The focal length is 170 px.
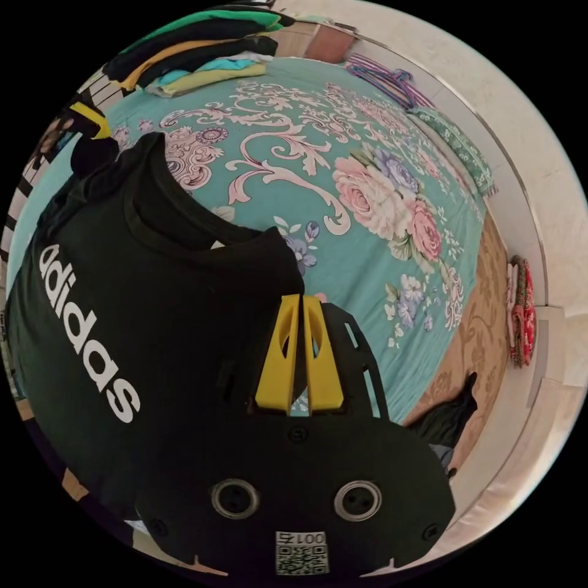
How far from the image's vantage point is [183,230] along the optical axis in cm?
15.6

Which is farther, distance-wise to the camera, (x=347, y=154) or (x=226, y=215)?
(x=347, y=154)

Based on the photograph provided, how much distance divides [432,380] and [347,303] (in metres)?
0.270

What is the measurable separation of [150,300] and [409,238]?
15.14 inches

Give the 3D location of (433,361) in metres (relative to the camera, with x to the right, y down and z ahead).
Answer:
(0.269, 0.123, 0.255)

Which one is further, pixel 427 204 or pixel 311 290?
pixel 427 204

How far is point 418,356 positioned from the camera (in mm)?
237

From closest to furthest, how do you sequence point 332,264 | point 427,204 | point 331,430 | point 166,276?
point 331,430
point 166,276
point 332,264
point 427,204

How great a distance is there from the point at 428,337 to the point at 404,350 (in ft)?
0.235

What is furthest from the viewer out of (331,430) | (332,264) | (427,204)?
(427,204)

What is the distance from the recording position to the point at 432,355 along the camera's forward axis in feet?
0.826

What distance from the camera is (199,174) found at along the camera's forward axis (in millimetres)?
170

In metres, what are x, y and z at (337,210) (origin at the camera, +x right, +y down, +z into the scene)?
(0.058, -0.122, 0.216)

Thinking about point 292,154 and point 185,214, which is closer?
point 185,214

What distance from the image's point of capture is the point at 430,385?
25.5 cm

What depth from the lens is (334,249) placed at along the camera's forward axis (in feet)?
0.681

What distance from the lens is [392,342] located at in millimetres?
222

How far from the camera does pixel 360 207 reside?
228 millimetres

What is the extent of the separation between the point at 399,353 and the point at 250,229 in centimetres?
26.8

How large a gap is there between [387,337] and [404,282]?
93mm

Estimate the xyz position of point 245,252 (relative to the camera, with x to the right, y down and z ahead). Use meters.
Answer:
(-0.052, -0.048, 0.172)

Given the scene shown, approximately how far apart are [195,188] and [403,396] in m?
0.435

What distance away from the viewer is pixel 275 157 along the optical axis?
7.93 inches
